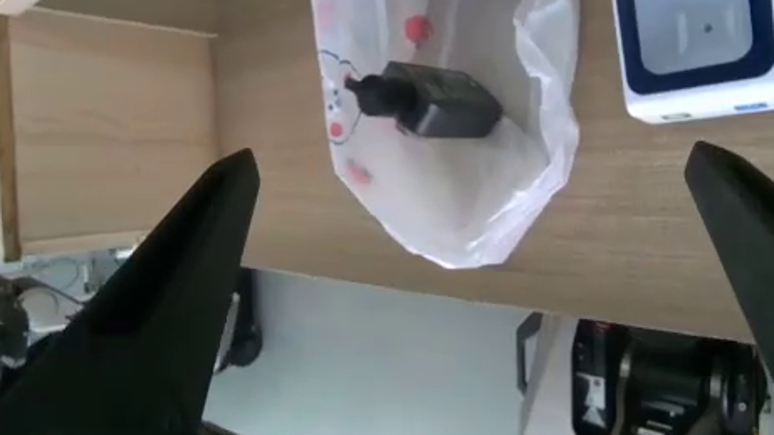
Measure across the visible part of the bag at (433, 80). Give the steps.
True span ≈ 19.7 cm
Edges: (323, 80), (571, 80)
Span in pixels = 571 - 323 = 248 px
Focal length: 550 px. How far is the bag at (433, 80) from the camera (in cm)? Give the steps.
Distance from the camera = focal length × true span / span in pixels = 550 × 19.7 / 248 = 43.7 cm
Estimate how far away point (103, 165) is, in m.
0.693
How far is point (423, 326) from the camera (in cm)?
155.0
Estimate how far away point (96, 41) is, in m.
0.672
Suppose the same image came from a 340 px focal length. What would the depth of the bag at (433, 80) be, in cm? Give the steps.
Distance from the camera = focal length × true span / span in pixels = 340 × 19.7 / 248 = 27.0 cm
